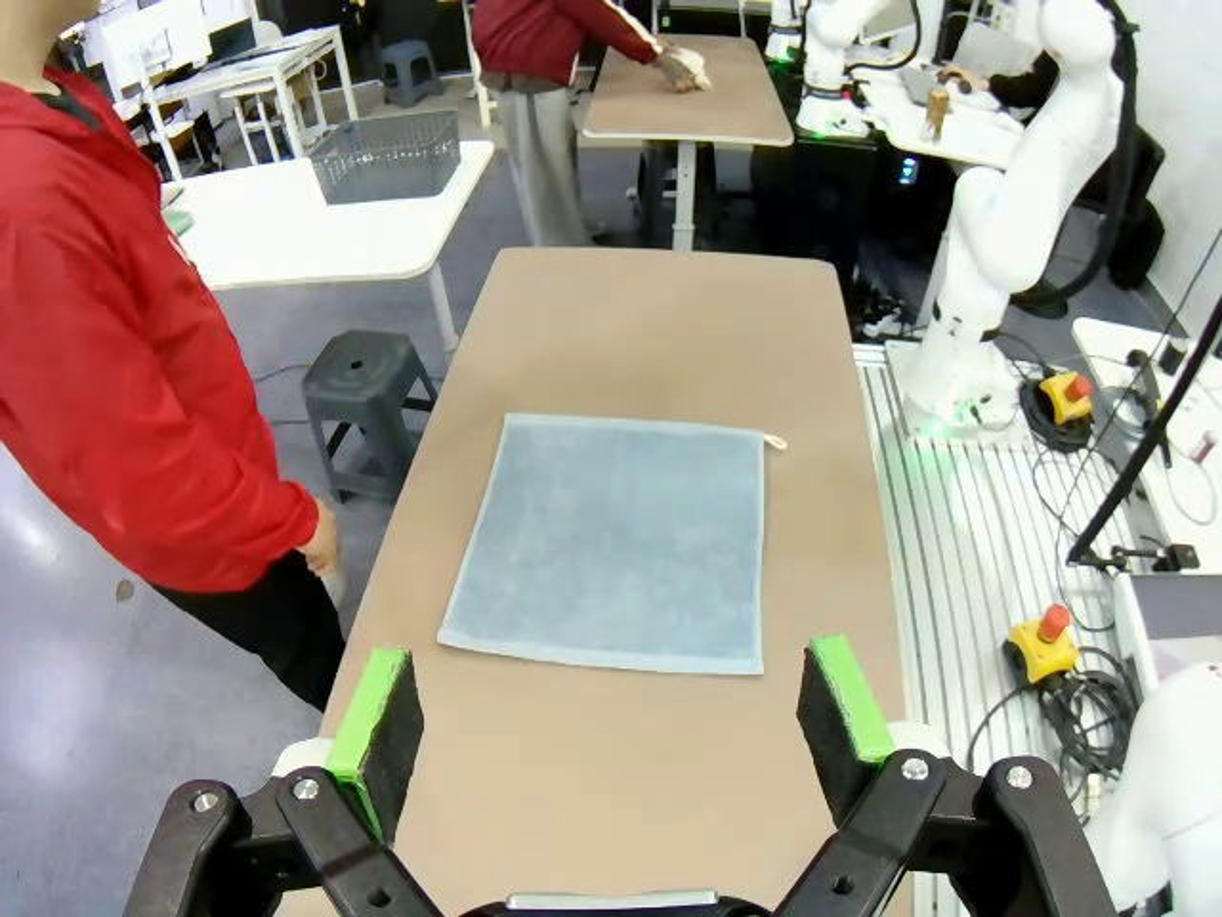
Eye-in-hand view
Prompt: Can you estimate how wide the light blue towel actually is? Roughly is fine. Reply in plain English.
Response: From the image, the width of the light blue towel is estimated at 33 cm.

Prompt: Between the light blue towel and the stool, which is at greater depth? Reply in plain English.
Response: Of the light blue towel and the stool, the camera is farther from the stool.

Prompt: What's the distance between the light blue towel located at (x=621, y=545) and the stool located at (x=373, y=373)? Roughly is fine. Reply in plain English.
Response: The distance separating the light blue towel and the stool is roughly 113 cm.

